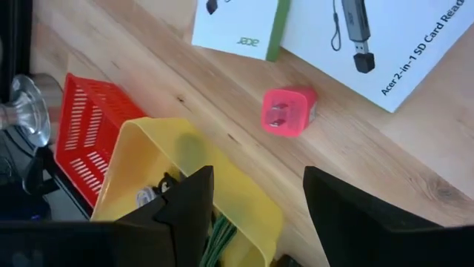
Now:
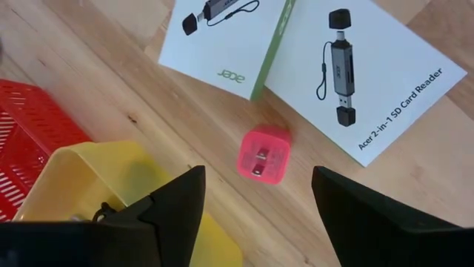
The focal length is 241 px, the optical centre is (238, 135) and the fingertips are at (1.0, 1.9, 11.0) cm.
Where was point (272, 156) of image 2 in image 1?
[292, 109]
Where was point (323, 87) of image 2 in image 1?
[337, 38]
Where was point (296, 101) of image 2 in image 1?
[313, 57]
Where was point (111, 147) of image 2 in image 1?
[164, 122]
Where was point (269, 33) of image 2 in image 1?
out of view
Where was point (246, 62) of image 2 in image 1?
[258, 26]
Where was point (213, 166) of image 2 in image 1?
[249, 132]
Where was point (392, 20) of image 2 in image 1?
out of view
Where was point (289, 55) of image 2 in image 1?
[301, 13]
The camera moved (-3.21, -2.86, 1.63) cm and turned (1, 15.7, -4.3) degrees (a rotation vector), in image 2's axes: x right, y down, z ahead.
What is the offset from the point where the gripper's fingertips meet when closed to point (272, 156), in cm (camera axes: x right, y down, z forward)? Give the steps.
Match in image 1: (292, 109)
Lens distortion: small
With the camera's turn undone = (292, 109) rotated by (-1, -15.7, 4.3) degrees = (227, 115)
Shift in x = 227 - 272 = -45 px
Pixels from centre = 227 - 238 = -11 px
Depth = (focal length * move right - pixels from centre * move ahead) / shift = (241 * (-3.21) - (-11) * 1.63) / (-45) = (-773.61 - (-17.93)) / (-45) = -755.68 / (-45) = 16.8 cm
Right of the camera = (x - centre x) * depth / focal length = (272 - 238) * 16.8 / 241 = 2.4 cm
Down from the camera = (y - centre y) * depth / focal length = (156 - 135) * 16.8 / 241 = 1.5 cm
Offset = (right, down, depth) - fingertips = (2.4, 1.5, 16.8) - (1.0, 1.9, 11.0) = (1.4, -0.4, 5.8) cm
Would closing now pinch that exact spot? no
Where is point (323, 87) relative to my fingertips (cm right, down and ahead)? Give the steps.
Match in image 1: (337, 38)
Lens distortion: small
With the camera's turn undone = (337, 38) rotated by (-1, -15.7, 4.3) degrees = (272, 54)
Shift in x = 272 - 323 = -51 px
Pixels from centre = 272 - 238 = 34 px
Depth = (focal length * move right - pixels from centre * move ahead) / shift = (241 * (-3.21) - 34 * 1.63) / (-51) = (-773.61 - 55.42) / (-51) = -829.03 / (-51) = 16.3 cm
Right of the camera = (x - centre x) * depth / focal length = (323 - 238) * 16.3 / 241 = 5.7 cm
Down from the camera = (y - centre y) * depth / focal length = (87 - 135) * 16.3 / 241 = -3.2 cm
Offset = (right, down, depth) - fingertips = (5.7, -3.2, 16.3) - (1.0, 1.9, 11.0) = (4.7, -5.1, 5.3) cm
Would closing now pinch that exact spot? no
